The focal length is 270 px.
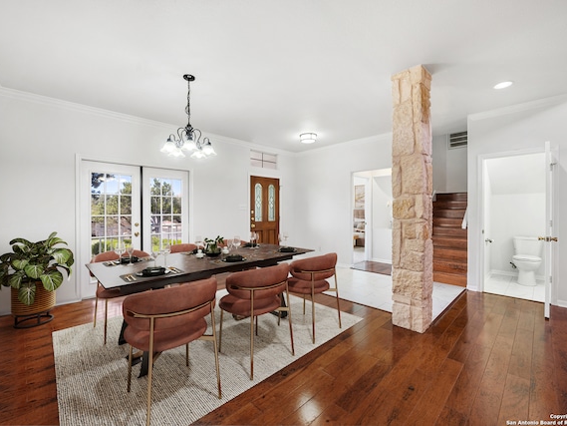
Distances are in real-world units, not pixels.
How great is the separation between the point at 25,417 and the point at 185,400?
951mm

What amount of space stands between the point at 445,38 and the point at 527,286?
4.27 m

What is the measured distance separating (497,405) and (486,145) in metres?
3.60

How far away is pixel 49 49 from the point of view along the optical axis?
233 centimetres

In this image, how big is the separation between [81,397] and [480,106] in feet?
17.7

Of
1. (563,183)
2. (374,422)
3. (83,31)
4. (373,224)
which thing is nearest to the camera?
(374,422)

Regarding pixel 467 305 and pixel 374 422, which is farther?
pixel 467 305

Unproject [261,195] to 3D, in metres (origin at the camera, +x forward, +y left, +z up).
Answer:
(6.18, 0.52, 0.42)

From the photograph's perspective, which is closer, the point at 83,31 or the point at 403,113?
the point at 83,31

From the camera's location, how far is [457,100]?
3695 millimetres

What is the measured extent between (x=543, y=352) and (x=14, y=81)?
594cm

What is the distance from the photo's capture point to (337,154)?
6.08 meters

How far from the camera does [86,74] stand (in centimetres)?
277

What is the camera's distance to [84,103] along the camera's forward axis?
351cm

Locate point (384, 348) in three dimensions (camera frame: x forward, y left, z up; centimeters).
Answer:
(249, -91, -123)

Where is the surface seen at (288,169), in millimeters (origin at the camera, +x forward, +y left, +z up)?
(6740, -111, 1101)

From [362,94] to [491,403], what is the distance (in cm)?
321

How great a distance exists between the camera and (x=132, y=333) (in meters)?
1.74

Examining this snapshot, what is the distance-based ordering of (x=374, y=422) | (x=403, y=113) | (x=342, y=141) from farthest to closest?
(x=342, y=141), (x=403, y=113), (x=374, y=422)

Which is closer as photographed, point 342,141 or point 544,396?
point 544,396

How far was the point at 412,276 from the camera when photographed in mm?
2812

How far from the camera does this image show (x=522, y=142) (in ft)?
12.6

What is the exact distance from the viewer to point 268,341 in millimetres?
2559
